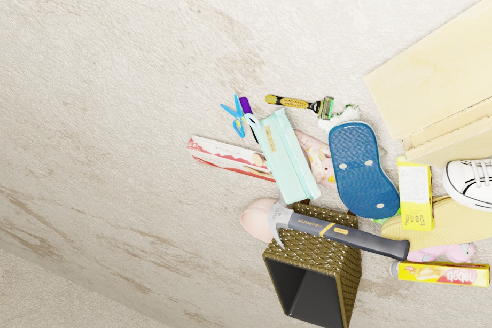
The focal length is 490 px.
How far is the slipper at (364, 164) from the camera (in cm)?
96.2
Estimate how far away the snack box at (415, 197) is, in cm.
95.0
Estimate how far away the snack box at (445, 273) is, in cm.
113.6
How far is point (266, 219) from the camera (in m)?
1.223
